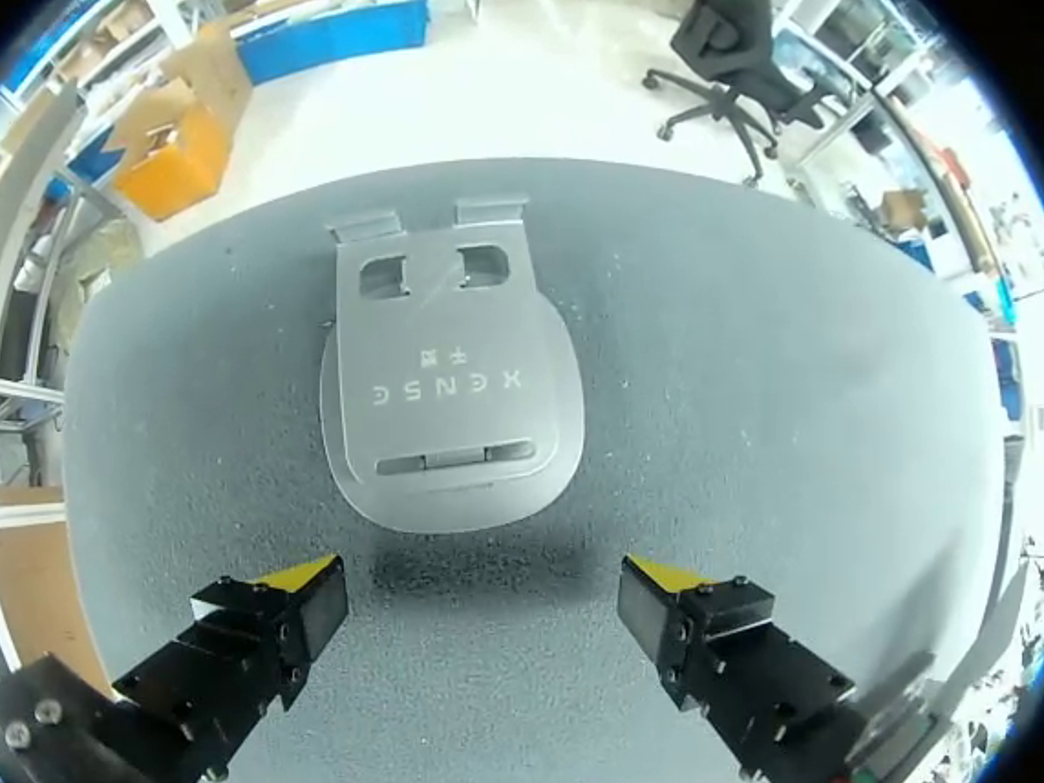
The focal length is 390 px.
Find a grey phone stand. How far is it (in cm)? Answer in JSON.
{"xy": [448, 408], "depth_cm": 10.4}
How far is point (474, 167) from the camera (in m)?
0.133
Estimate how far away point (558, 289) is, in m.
0.129
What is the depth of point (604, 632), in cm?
12.0
